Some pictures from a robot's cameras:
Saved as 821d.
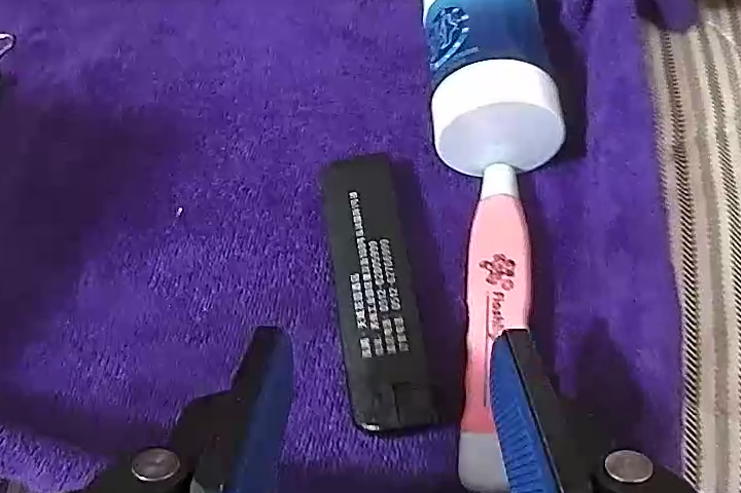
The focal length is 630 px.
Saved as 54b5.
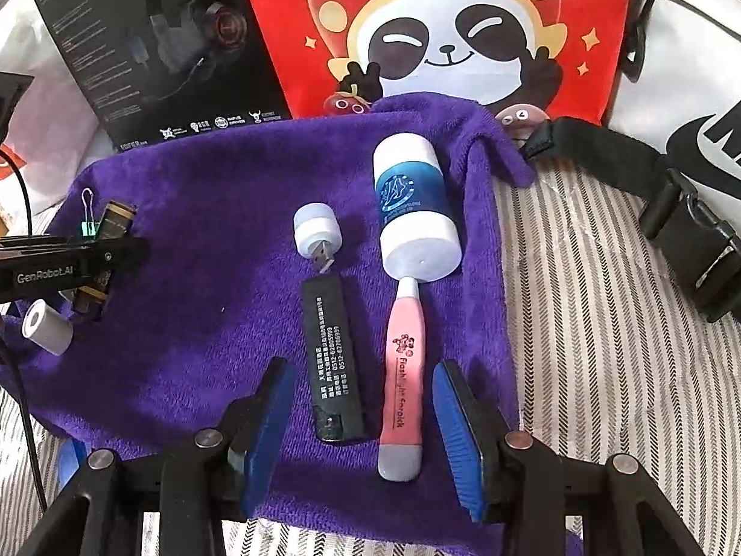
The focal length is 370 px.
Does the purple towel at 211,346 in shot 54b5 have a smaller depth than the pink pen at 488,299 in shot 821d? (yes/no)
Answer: No.
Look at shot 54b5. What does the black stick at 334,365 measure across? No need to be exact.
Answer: About 2 cm.
